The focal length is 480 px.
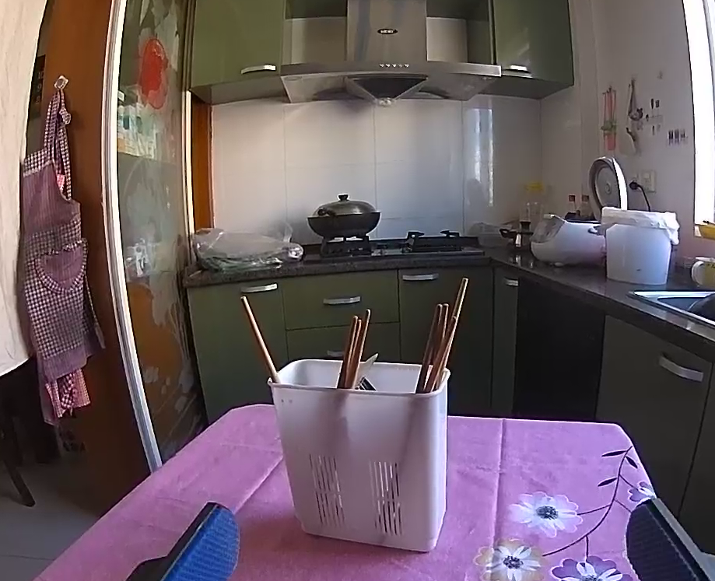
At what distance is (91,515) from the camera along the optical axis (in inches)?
60.57

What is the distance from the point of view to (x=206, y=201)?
89.86 inches

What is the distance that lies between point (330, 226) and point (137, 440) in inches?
46.35

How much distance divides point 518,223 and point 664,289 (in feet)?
4.267

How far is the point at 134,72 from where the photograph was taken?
1.435m

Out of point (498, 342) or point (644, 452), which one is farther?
point (498, 342)

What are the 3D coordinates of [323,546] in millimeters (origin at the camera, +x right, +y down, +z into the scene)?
(-37, 231, 394)

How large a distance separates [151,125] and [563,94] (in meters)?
1.866

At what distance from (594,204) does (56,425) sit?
2.081 metres

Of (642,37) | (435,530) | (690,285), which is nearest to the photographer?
(435,530)

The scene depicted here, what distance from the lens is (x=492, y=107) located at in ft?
7.825

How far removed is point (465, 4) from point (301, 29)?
0.822m

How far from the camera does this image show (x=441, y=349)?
0.330m

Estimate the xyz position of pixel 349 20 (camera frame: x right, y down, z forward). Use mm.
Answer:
(-79, -1266, 1985)

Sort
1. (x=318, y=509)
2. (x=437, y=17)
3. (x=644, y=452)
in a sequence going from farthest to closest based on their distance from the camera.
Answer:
(x=437, y=17), (x=644, y=452), (x=318, y=509)

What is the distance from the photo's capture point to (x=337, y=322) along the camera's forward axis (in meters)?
1.959

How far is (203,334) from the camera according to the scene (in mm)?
1942

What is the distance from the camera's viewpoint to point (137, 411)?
4.483 feet

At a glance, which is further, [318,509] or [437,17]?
[437,17]

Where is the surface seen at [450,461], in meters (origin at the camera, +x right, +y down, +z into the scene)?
(0.107, 0.199, 0.527)

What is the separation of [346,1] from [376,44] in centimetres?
31.8

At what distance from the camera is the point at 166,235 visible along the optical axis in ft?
5.880

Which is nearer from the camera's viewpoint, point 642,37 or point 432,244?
point 642,37
